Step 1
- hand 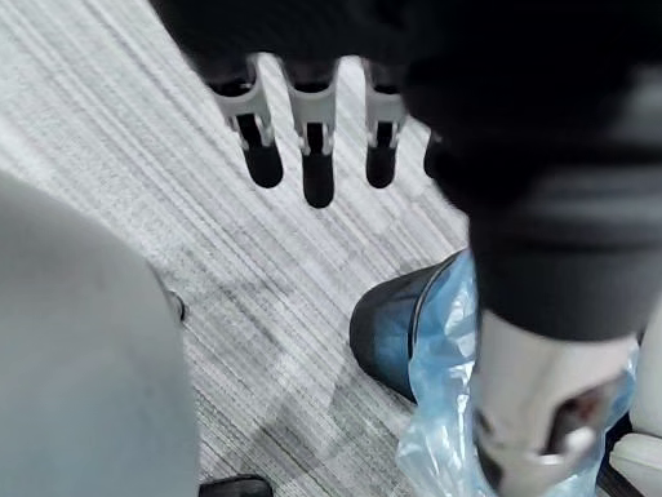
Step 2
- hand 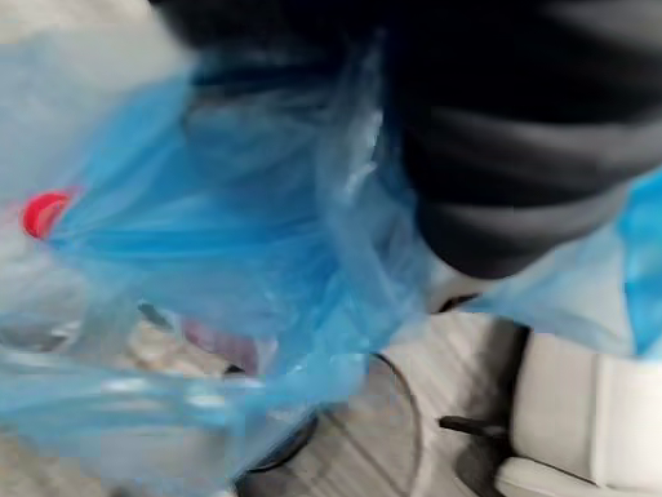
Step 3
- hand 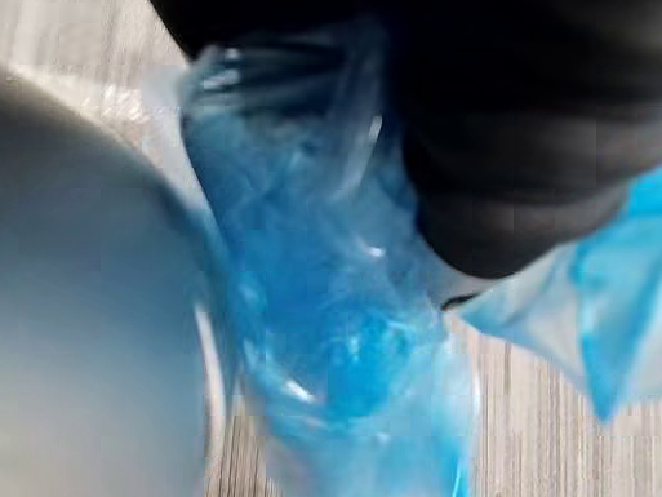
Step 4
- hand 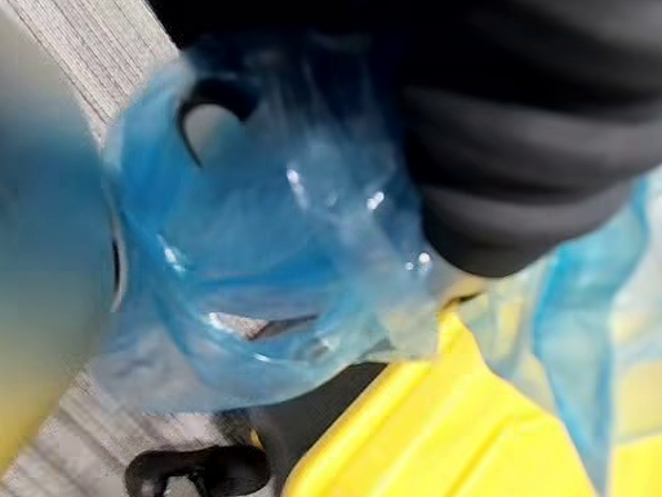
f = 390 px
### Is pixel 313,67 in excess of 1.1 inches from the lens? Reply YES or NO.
YES

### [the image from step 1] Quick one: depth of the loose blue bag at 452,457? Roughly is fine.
about 12 inches

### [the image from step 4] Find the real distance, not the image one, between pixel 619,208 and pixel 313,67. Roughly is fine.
about 2 inches

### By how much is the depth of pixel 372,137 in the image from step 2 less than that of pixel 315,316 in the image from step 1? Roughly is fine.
21 inches

